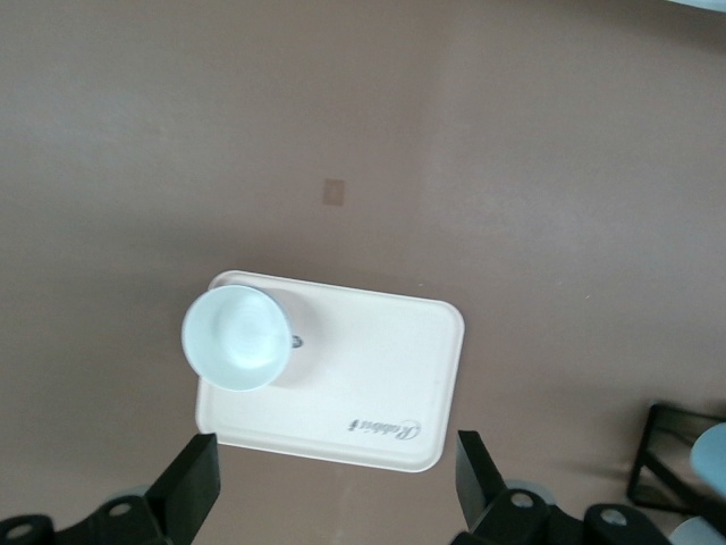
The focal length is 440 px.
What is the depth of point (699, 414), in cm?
53.5
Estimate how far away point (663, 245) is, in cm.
51.1
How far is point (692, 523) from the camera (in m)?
0.464
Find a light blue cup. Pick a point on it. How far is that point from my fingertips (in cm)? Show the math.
Where the fingertips would meet: at (338, 443), depth ~ 16.4 cm
Light blue cup: at (235, 328), depth ~ 51.9 cm
Ahead = object depth - fingertip depth = 51.9 - 16.4 = 35.5 cm
Right of the fingertips ~ -14.5 cm
Down from the fingertips ~ -0.2 cm
Straight-line distance = sqrt(ahead**2 + right**2 + down**2) = sqrt(35.5**2 + (-14.5)**2 + (-0.2)**2) = 38.3 cm
